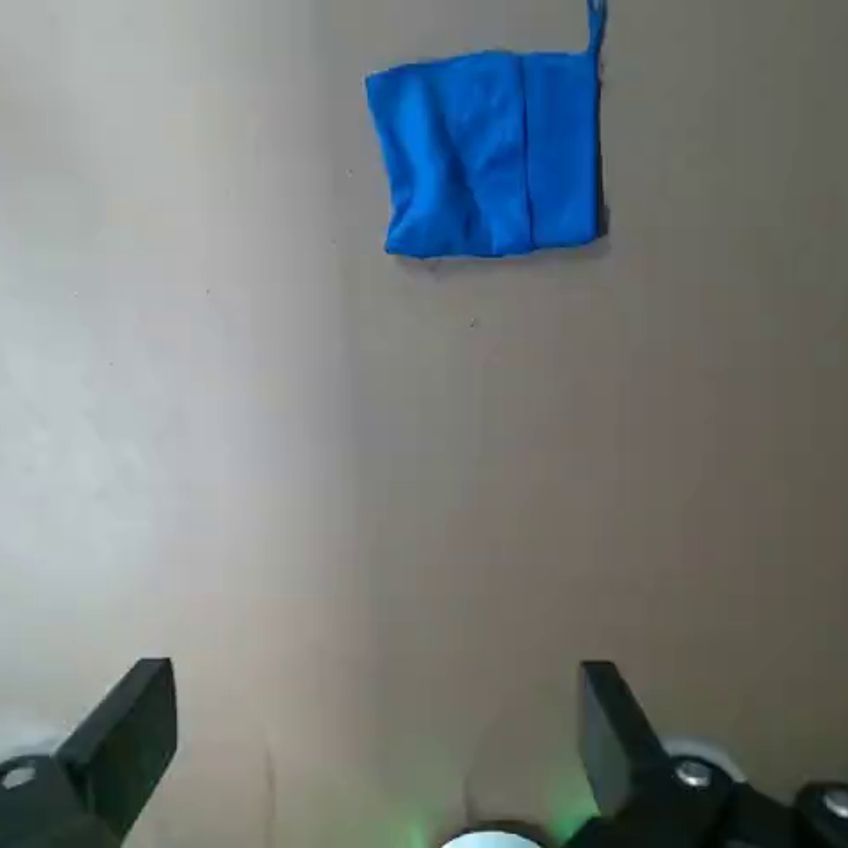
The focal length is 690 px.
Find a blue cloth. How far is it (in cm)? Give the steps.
Position in the image: (484, 133)
Edge pixels: (382, 148), (598, 121)
Size in pixels = sqrt((598 - 382)**2 + (148 - 121)**2) = 218 px
True size ~ 16.7 cm
Distance = focal length * true size / size in pixels = 690 * 16.7 / 218 = 52.9 cm
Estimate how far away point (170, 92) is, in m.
0.54
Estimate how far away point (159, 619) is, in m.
0.66
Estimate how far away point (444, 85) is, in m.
0.52
